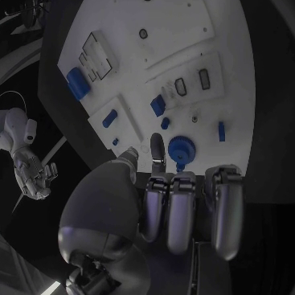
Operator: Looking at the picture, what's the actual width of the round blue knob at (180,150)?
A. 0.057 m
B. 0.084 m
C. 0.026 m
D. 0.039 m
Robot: A
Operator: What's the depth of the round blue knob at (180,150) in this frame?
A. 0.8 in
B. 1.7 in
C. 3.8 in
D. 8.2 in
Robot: D
